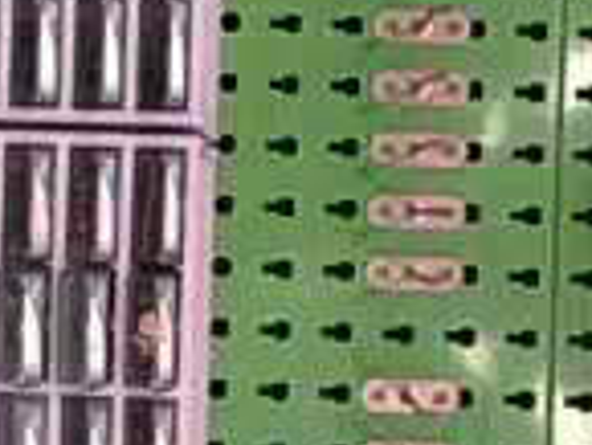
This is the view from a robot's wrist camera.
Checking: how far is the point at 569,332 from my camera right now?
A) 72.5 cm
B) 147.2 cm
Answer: A
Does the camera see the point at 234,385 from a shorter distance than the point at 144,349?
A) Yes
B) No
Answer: B
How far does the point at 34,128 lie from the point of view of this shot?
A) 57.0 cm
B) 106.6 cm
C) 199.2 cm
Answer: A
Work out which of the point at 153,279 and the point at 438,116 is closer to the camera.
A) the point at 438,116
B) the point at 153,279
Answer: B
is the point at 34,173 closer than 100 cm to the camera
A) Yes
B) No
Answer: A
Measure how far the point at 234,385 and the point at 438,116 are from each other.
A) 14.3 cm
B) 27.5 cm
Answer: B
